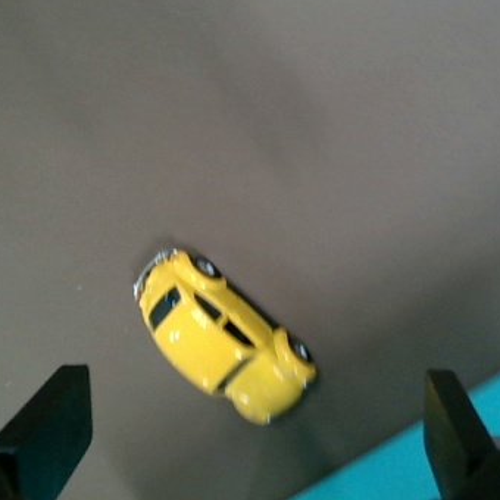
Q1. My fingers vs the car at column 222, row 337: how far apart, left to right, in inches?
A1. 1.1in to the left

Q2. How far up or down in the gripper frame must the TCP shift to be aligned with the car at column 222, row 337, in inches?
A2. 1.5in down

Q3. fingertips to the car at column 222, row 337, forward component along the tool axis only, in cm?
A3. 12.3cm

